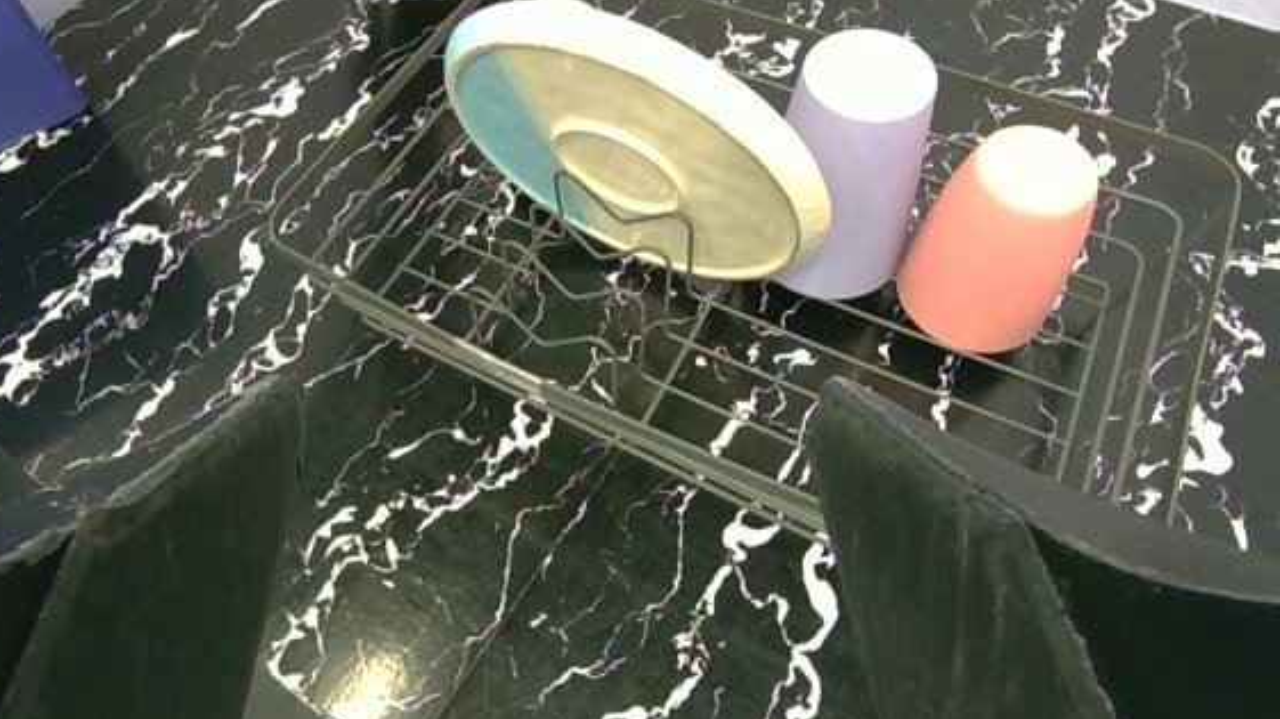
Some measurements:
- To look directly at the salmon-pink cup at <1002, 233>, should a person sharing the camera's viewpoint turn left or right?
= right
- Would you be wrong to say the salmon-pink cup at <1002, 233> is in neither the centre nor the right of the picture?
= yes
